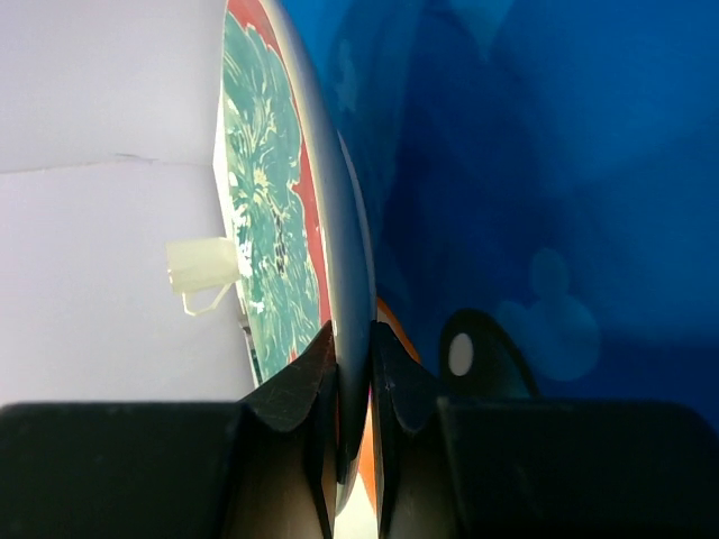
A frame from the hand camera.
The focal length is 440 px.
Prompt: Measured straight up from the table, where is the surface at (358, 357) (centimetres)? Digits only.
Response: 5.5

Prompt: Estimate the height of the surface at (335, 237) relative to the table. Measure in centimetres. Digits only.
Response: 5.6

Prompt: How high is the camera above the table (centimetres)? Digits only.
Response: 9.2

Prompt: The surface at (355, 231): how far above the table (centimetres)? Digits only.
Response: 5.0

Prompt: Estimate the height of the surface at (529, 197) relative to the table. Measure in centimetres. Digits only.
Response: 0.0

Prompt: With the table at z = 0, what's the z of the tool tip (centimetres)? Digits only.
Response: 4.1

